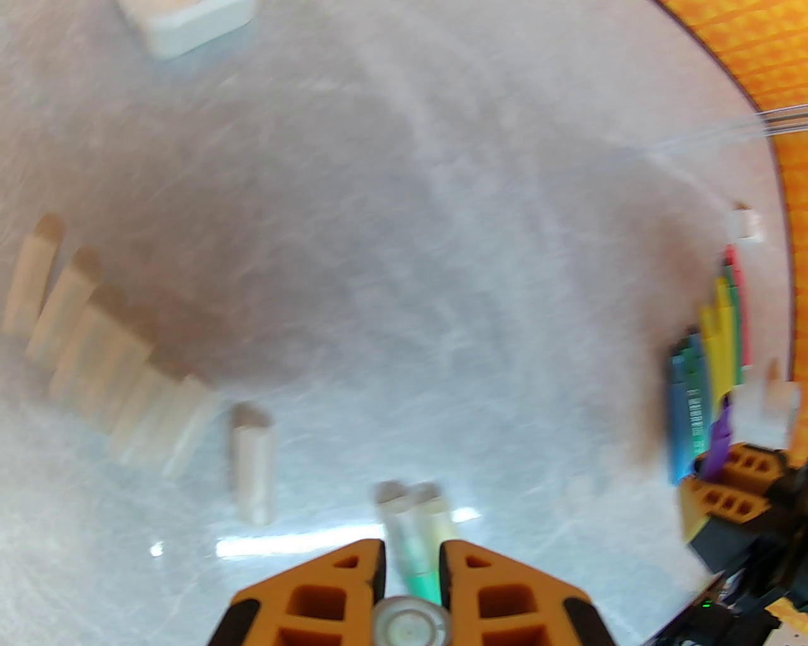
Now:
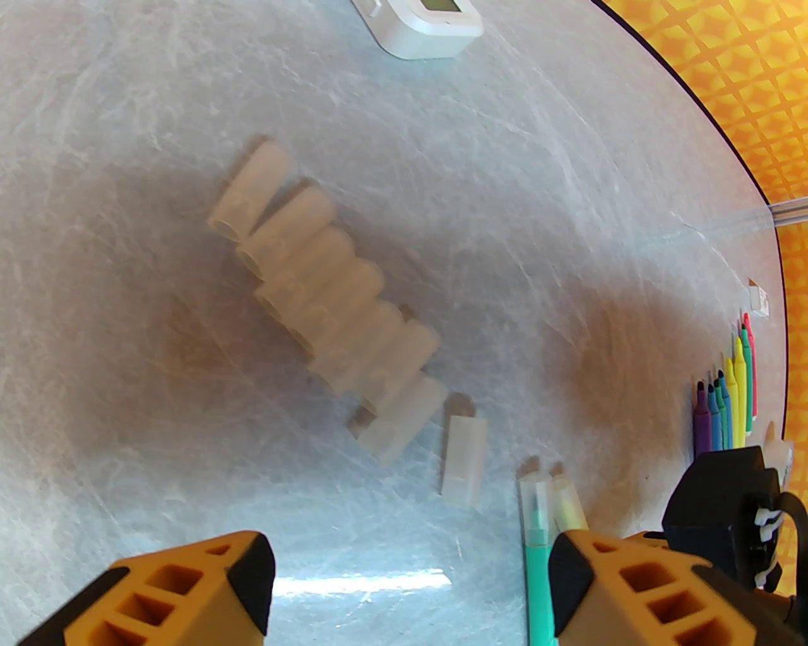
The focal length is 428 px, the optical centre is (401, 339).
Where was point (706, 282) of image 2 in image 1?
[668, 216]
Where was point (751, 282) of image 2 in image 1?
[738, 205]
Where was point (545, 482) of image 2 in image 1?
[412, 510]
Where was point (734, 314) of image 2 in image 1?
[714, 248]
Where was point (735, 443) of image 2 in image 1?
[715, 406]
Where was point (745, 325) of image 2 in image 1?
[729, 260]
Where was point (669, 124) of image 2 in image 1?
[607, 27]
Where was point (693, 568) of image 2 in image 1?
on the gripper
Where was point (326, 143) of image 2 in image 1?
[88, 200]
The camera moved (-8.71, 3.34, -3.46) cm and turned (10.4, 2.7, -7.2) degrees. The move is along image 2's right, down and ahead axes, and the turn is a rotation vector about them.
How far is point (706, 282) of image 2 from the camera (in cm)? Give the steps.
Match in image 1: (668, 216)
Lens distortion: too large to triangulate
Estimated depth ≈ 30.0 cm
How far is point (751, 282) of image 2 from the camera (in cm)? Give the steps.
Match in image 1: (738, 205)
Lens distortion: too large to triangulate
Estimated depth ≈ 38.4 cm
